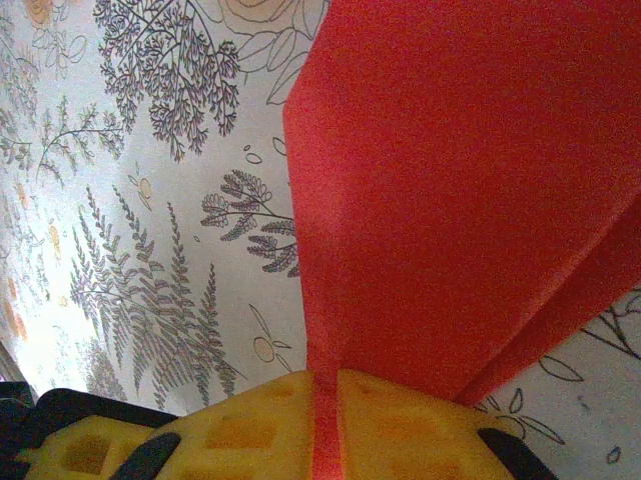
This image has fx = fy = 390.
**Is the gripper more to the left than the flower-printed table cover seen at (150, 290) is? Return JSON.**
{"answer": false}

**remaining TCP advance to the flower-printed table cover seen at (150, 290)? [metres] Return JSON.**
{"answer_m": 0.063}

